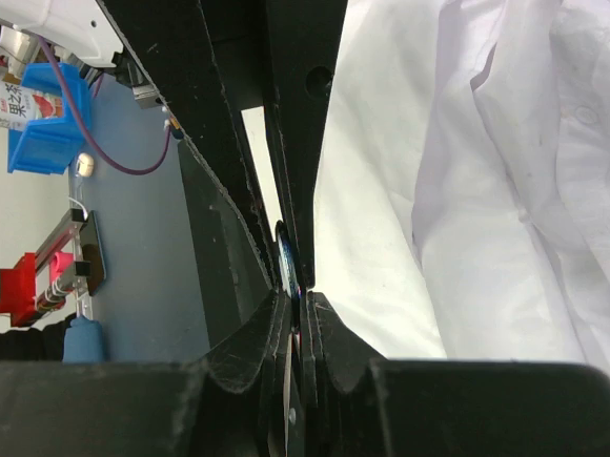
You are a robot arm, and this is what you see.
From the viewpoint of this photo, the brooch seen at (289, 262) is 0.15 meters away.
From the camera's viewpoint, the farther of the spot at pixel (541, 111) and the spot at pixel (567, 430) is the spot at pixel (541, 111).
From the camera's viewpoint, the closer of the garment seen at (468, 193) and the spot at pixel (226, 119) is the spot at pixel (226, 119).
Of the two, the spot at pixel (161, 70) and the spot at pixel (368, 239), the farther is the spot at pixel (368, 239).
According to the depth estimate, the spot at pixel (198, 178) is 0.58 meters from the camera.
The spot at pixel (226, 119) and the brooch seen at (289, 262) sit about 0.06 meters from each other.
